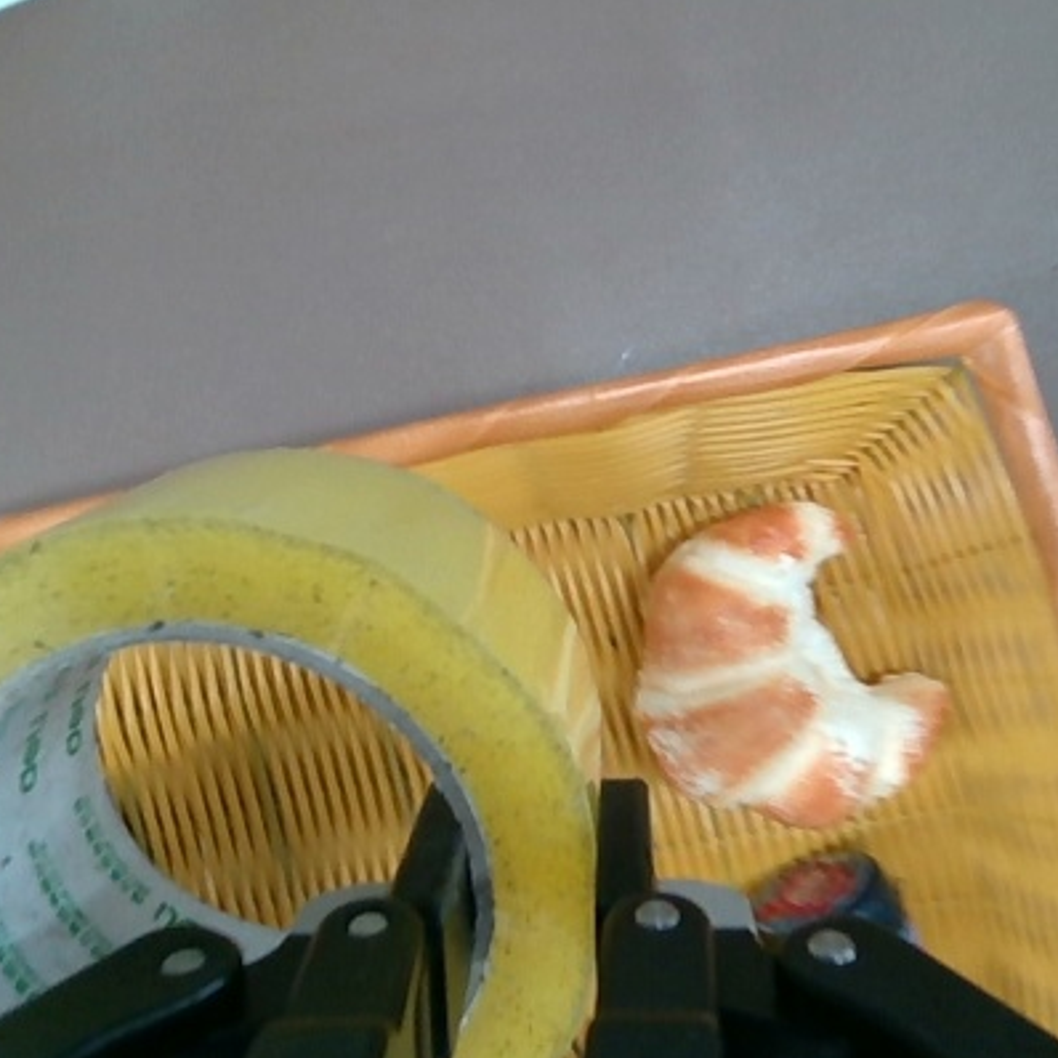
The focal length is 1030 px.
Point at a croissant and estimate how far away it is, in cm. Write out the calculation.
Location: (774, 671)
Edges: (683, 540), (859, 816)
Apparent size = sqrt((859 - 683)^2 + (816 - 540)^2) = 327 px
Real size ≈ 9.5 cm
Depth = focal length * real size / apparent size = 1030 * 9.5 / 327 = 29.9 cm
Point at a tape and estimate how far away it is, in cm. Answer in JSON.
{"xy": [200, 695], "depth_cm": 33.3}
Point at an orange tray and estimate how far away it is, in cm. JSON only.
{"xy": [1027, 429], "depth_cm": 27.4}
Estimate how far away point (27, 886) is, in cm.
14.8
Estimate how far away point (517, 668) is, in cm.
12.9
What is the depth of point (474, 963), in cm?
13.8
